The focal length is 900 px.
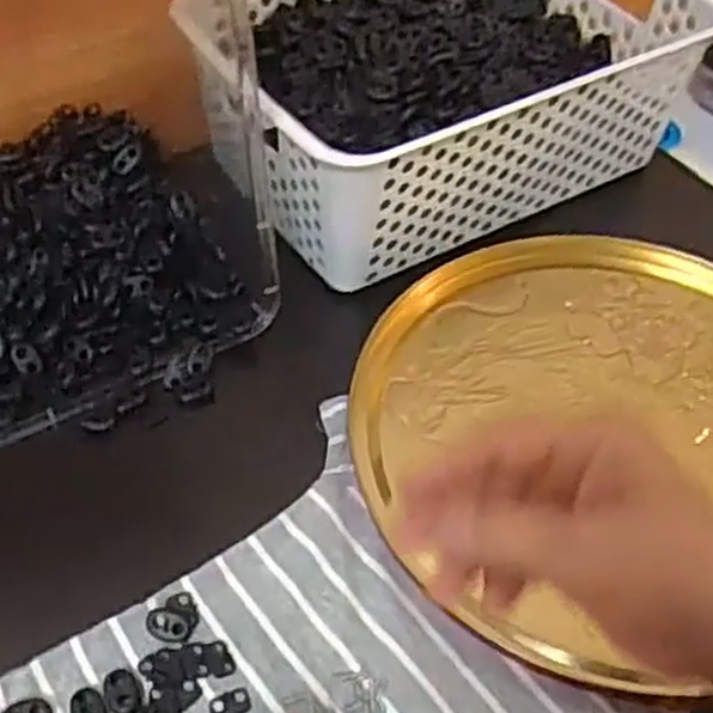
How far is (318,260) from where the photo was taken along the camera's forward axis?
1.854ft

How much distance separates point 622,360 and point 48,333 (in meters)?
0.330

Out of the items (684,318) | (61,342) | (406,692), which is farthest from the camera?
(684,318)

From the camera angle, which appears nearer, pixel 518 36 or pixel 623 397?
pixel 623 397

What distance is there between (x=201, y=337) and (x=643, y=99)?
322 mm

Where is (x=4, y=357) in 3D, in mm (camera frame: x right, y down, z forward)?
(-194, 0, 490)

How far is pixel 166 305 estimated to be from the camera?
528mm

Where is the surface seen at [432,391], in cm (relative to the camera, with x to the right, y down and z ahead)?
(4.3, 2.0, 51.5)

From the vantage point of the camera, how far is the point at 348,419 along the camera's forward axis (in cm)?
49.1

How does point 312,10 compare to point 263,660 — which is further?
point 312,10

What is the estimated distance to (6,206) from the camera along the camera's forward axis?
1.721 ft

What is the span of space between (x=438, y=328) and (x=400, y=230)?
0.063 metres

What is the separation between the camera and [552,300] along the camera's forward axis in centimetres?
56.9

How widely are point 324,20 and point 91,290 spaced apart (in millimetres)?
241

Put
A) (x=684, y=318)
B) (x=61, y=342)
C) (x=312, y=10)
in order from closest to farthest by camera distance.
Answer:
1. (x=61, y=342)
2. (x=684, y=318)
3. (x=312, y=10)

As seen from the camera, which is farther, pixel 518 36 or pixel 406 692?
pixel 518 36

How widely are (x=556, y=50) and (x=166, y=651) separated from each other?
0.503 m

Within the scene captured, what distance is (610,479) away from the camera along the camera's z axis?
298 millimetres

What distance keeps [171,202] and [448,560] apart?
1.062ft

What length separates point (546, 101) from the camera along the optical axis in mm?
535

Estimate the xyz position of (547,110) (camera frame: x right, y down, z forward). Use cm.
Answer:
(11.0, -14.2, 54.4)

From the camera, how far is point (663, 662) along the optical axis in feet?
0.971

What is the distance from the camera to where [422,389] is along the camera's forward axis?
516mm
